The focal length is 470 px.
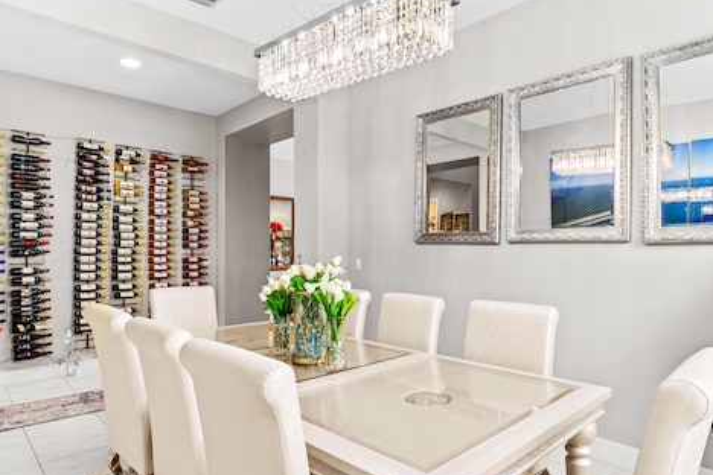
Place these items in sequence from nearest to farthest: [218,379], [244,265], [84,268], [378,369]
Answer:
[218,379]
[378,369]
[84,268]
[244,265]

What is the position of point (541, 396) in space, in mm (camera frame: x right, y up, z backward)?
(628, -541, -1542)

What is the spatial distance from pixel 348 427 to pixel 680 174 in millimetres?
2203

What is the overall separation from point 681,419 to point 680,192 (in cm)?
196

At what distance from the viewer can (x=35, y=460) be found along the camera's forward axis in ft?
8.91

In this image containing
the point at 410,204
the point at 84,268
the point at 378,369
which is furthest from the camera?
the point at 84,268

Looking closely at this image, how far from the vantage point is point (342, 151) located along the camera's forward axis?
4.33 m

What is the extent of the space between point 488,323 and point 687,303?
42.3 inches

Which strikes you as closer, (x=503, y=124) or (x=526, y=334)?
(x=526, y=334)

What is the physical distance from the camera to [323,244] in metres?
4.20

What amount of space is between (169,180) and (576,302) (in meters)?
4.51

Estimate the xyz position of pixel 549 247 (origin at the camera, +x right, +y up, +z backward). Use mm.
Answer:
(1221, -67, -2928)

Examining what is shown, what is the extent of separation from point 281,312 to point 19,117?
4041 mm

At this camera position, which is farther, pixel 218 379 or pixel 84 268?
pixel 84 268

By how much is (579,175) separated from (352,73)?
149 centimetres

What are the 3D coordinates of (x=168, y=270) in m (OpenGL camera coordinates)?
(-2.15, -0.38, -5.35)

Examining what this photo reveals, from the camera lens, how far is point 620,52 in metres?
2.66

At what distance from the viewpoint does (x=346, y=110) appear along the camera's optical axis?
173 inches

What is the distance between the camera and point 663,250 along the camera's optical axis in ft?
8.02

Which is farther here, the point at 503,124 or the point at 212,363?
the point at 503,124

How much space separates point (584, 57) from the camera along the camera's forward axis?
2809 mm

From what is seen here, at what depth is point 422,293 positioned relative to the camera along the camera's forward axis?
368cm

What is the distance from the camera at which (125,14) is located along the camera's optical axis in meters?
3.22
